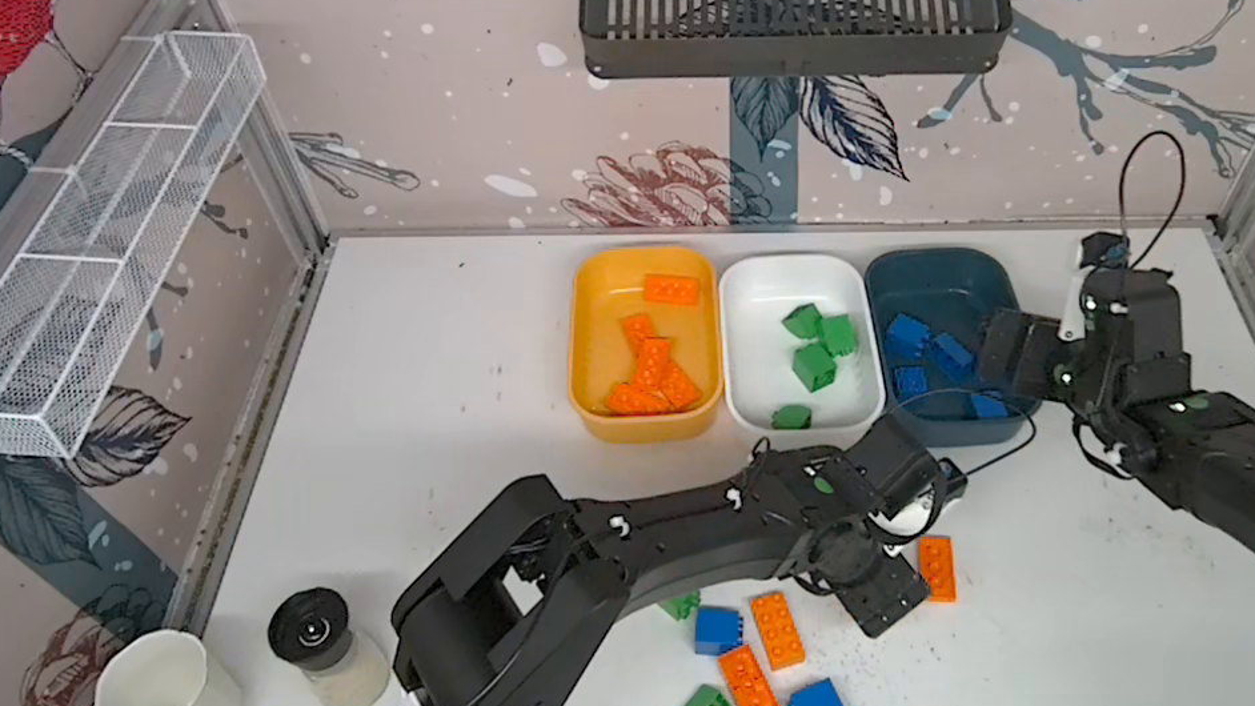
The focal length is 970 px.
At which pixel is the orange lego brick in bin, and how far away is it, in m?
(660, 288), 1.155 m
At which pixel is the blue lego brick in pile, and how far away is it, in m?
(712, 622), 0.895 m
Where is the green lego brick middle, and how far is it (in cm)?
(839, 332), 109.6 cm
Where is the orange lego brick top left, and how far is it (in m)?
(640, 394), 1.063 m
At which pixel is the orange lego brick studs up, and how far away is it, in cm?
(777, 625), 88.5 cm
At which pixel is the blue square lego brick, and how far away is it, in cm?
(903, 332), 109.3 cm
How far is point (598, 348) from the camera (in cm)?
112.9
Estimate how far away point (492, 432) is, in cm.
105.7
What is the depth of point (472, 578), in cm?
52.1
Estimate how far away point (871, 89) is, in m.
1.14
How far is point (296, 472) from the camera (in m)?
1.02
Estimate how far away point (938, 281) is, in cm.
112.5
